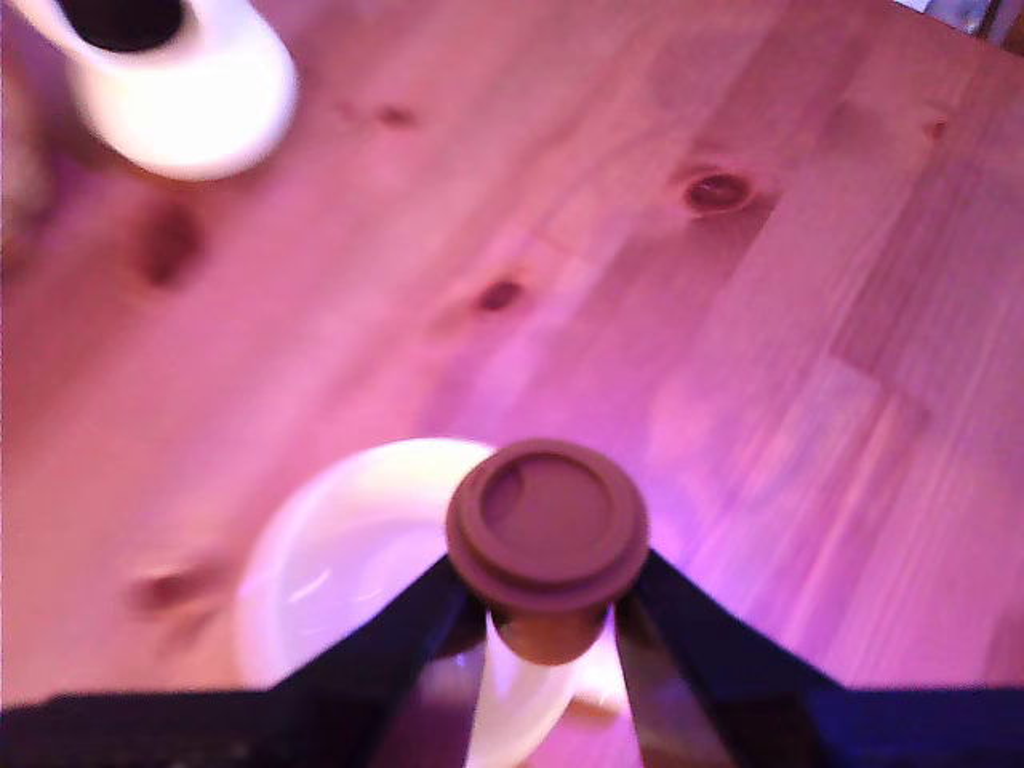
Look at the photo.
Prompt: I'm about to grab the brown coffee capsule at (x=546, y=528). How wide is it? Round it.
Response: ~3 cm

Prompt: how far is it the brown coffee capsule at (x=546, y=528) to the reddish table at (x=768, y=320)
Round it.
Response: ~22 cm

Prompt: Do you think the brown coffee capsule at (x=546, y=528) or the reddish table at (x=768, y=320) is closer to the camera?
Response: the brown coffee capsule

